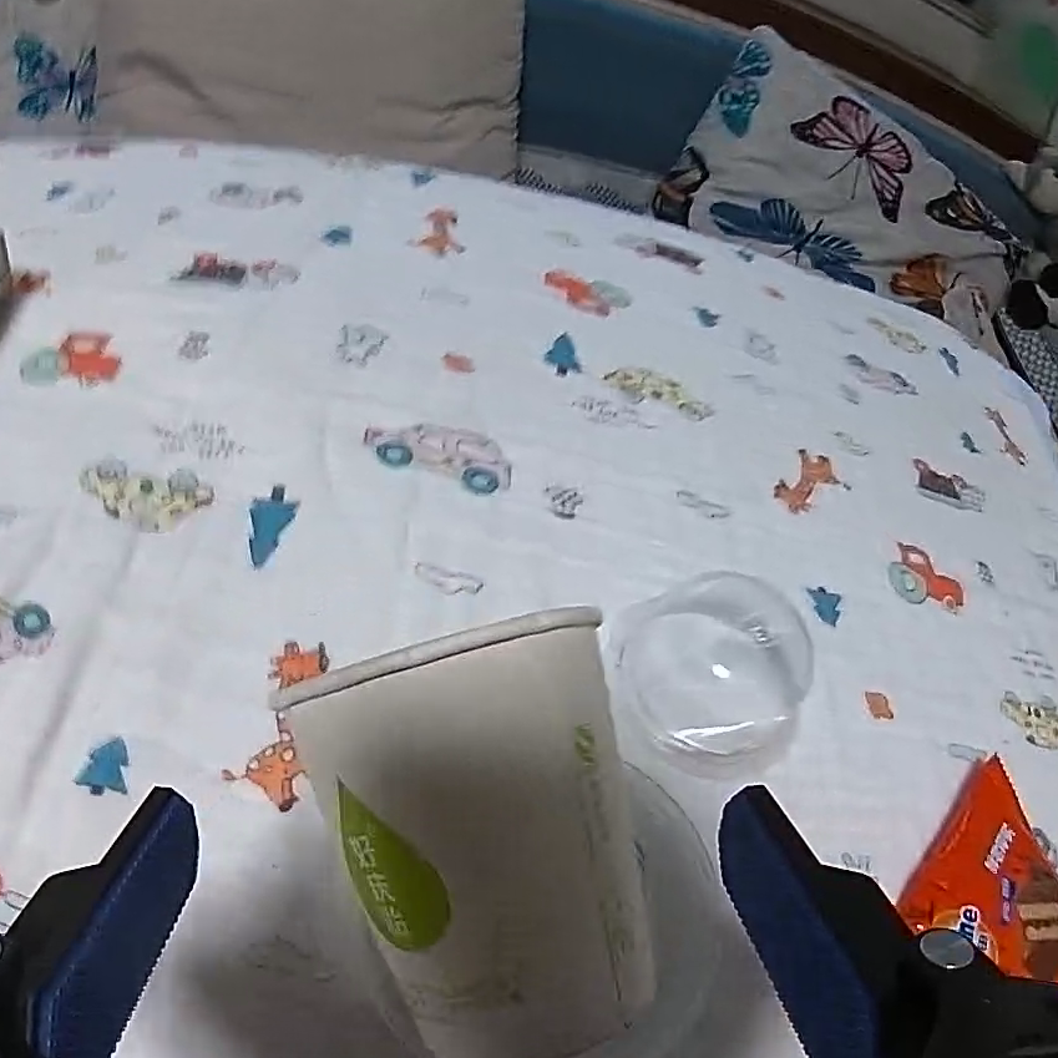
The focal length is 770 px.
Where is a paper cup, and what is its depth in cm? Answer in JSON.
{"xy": [465, 765], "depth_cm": 13.0}
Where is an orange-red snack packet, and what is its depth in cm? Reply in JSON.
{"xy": [985, 877], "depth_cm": 19.2}
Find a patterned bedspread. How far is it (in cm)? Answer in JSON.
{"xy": [284, 416], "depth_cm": 27.6}
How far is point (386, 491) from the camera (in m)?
0.264
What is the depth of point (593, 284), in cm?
37.5
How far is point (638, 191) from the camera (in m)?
1.024
